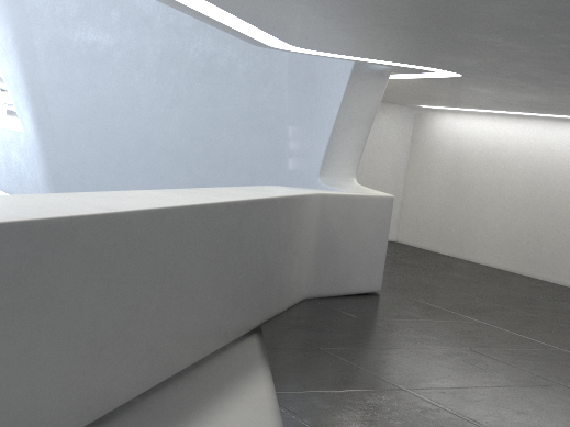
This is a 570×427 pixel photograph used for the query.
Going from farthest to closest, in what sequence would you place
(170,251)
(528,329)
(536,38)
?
(528,329) > (536,38) > (170,251)

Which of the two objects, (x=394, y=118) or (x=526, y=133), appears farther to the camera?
(x=394, y=118)

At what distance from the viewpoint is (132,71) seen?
76.6 feet

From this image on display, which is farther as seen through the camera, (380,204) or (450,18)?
(380,204)

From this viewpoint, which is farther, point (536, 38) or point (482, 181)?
point (482, 181)

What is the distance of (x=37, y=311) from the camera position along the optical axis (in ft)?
22.2

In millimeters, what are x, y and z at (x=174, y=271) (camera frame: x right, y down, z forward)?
(-1017, 535, 9226)

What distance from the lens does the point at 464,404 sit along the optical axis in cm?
988

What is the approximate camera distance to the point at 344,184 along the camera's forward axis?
727 inches

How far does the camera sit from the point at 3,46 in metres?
26.7

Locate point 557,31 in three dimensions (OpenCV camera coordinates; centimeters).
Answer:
(276, -185, 959)

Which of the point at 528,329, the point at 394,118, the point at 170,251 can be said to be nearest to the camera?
the point at 170,251

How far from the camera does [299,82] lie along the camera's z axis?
65.9 feet

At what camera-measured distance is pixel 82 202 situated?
318 inches

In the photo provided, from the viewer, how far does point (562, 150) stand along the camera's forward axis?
2235cm

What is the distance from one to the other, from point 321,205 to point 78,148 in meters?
10.7

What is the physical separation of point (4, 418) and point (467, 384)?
5713 millimetres

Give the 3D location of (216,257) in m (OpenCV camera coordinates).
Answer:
(-0.71, 0.46, 10.45)

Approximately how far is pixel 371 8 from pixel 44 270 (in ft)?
14.4

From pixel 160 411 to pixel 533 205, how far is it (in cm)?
1602

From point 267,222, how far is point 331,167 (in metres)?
6.61

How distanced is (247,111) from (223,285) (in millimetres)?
10999

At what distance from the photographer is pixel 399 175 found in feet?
89.7
